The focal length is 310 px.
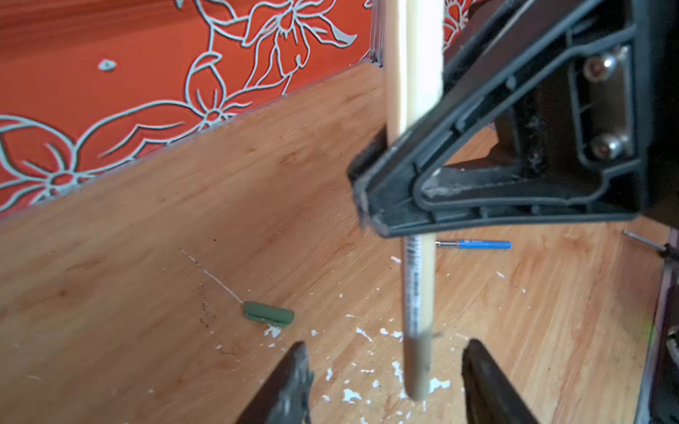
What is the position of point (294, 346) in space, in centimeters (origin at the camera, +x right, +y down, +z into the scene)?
(-1.2, 3.5, 9.6)

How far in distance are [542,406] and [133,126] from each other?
677mm

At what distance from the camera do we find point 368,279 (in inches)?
16.64

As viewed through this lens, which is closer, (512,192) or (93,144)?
(512,192)

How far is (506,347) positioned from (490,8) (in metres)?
0.374

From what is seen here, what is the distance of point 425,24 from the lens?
0.071 metres

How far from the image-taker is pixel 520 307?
15.42 inches

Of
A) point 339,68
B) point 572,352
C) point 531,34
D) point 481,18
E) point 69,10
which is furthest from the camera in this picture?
point 339,68

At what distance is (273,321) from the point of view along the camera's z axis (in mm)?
388

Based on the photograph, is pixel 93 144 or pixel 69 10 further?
pixel 93 144

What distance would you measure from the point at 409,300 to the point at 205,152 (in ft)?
1.779

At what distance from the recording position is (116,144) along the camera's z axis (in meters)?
0.555

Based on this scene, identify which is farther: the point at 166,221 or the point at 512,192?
the point at 166,221

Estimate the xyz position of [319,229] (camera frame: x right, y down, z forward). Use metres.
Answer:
(-0.026, 0.021, 0.472)

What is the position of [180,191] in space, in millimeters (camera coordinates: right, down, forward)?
(-236, -32, 517)

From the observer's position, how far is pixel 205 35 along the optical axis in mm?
541

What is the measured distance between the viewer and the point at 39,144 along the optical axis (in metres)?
0.493

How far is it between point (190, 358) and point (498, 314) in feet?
1.166

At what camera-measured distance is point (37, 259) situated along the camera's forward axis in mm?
452

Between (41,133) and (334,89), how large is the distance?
0.475 meters

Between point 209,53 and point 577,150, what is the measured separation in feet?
2.013

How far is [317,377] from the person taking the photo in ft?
1.174

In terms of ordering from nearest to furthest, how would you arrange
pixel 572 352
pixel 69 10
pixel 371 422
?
1. pixel 371 422
2. pixel 572 352
3. pixel 69 10
